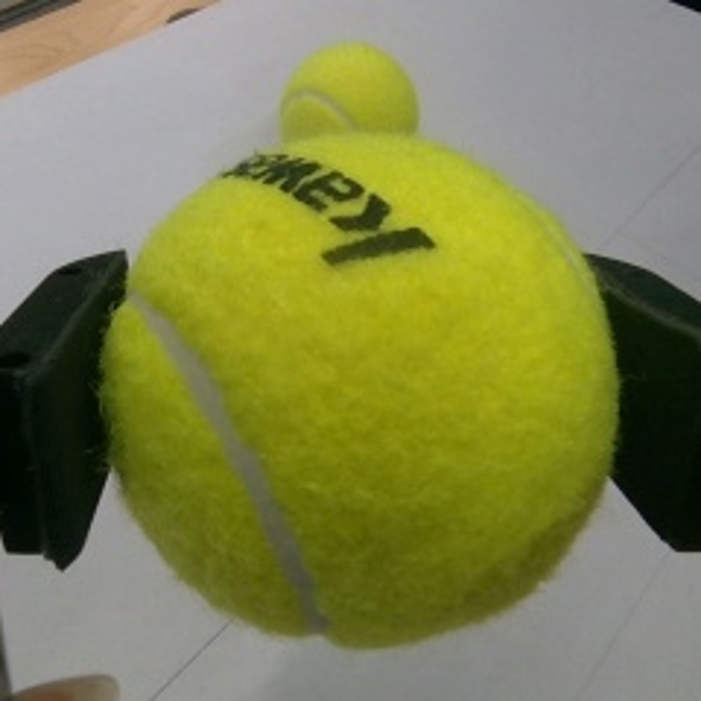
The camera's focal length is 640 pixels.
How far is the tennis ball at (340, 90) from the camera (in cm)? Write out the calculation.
Physical size ≈ 5.8 cm
Opposite edges: (284, 94), (413, 85)
Apparent size = √((413 - 284)² + (94 - 85)²) = 129 px
Depth = focal length × physical size / apparent size = 640 × 5.8 / 129 = 28.8 cm
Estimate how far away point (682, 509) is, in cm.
8.4
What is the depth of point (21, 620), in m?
0.20
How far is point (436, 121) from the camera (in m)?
0.36
